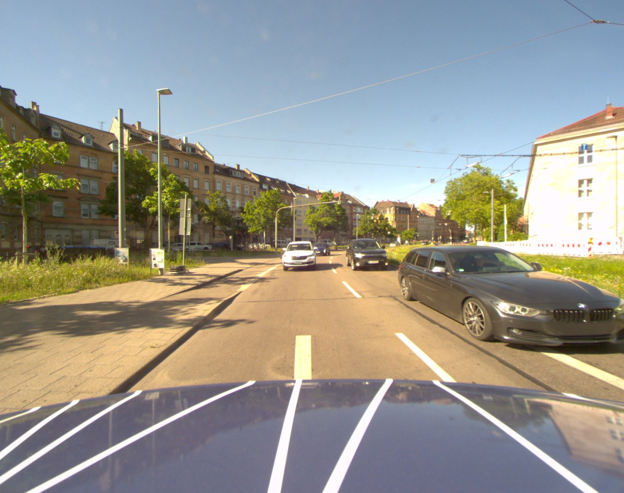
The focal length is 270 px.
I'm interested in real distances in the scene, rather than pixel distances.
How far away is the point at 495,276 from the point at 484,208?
58428 mm

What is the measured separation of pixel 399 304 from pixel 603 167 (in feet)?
118

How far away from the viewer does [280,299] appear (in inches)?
318

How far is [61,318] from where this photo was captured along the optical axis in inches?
219

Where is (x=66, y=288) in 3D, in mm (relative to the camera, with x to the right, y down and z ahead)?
(-7596, 1288, 7882)

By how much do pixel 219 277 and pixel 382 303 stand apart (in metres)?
8.53

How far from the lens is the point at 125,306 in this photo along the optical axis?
6.72 m

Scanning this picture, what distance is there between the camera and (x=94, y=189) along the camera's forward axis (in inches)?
1511

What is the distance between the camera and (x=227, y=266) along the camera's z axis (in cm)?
1859

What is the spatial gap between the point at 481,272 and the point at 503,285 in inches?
54.6

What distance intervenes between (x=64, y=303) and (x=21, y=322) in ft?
5.66

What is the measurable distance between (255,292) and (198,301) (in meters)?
2.09

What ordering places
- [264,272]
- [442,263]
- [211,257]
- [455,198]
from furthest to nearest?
[455,198] → [211,257] → [264,272] → [442,263]

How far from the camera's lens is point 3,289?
7035 mm

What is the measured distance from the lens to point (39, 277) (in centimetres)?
838

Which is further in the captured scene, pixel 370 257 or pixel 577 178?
pixel 577 178

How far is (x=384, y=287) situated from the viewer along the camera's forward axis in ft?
32.1

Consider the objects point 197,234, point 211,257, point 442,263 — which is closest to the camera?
point 442,263

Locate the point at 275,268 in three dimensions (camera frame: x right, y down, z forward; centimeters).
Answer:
(-242, 145, 1732)

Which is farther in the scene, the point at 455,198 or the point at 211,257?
the point at 455,198

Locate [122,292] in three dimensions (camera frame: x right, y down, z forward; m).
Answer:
(-6.15, 1.49, 8.34)

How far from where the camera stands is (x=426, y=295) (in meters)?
5.67

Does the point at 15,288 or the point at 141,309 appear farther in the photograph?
the point at 15,288
